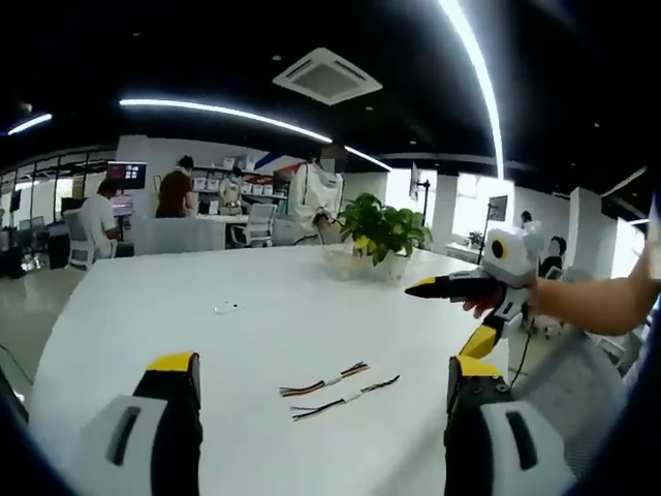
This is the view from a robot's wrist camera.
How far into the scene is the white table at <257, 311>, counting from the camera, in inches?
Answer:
19.3in
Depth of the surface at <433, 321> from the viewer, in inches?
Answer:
20.7in
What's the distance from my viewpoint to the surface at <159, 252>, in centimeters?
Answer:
81.6cm
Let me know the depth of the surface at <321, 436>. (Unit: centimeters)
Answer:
19.6cm
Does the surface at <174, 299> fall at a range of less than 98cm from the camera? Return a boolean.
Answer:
true
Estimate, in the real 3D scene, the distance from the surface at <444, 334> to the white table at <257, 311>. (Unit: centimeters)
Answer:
46.2cm
